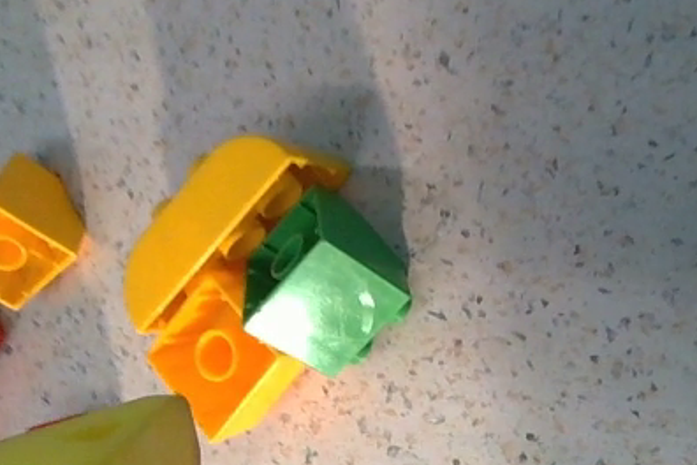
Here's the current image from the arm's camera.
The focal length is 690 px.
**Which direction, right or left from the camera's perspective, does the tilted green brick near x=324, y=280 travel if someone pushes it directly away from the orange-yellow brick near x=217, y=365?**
right

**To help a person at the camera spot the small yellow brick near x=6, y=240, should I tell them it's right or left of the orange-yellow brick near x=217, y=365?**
left

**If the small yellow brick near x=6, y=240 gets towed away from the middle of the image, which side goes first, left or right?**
left

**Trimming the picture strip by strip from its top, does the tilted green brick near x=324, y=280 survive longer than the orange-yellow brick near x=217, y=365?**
no

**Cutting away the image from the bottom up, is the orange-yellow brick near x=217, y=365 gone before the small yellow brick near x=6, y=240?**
yes

